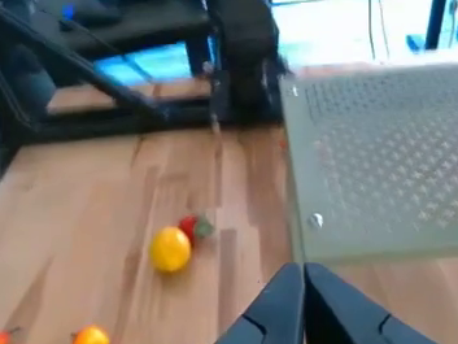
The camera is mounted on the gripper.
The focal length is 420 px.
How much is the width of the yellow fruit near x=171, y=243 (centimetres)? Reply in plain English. It's about 3.9 centimeters across.
